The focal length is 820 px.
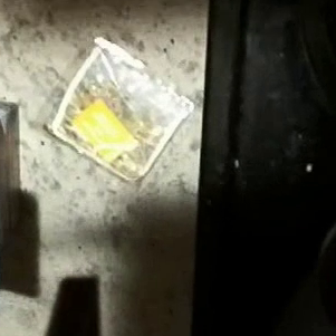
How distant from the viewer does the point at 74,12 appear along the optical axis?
0.516 metres

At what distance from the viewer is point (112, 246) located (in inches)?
21.92

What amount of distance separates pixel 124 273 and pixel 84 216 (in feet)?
0.162

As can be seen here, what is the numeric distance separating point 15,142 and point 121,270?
113 millimetres

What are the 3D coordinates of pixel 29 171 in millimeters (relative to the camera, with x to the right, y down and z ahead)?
(-93, 3, 549)

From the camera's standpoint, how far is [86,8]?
0.515m

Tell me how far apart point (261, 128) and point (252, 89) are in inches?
0.92

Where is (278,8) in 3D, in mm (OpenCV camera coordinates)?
(60, -87, 455)

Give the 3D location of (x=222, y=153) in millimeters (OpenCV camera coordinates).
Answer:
(32, -8, 480)

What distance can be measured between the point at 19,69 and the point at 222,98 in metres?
0.143

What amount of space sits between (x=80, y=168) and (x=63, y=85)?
2.19 inches

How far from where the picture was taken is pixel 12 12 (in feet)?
1.713

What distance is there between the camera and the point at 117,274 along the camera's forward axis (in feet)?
1.845

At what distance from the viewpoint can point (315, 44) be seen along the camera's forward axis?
455 millimetres

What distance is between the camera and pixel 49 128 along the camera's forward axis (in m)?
0.537

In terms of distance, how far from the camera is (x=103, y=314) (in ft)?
1.881

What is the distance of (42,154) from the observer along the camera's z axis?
0.545m

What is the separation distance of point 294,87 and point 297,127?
0.023m
